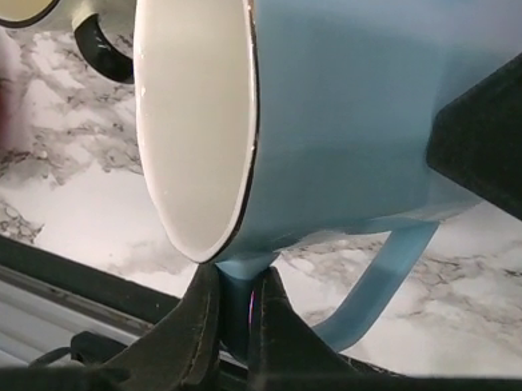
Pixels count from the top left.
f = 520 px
The separation between the fingertips and the mug seen at <305, 40> measures 7.7 cm.
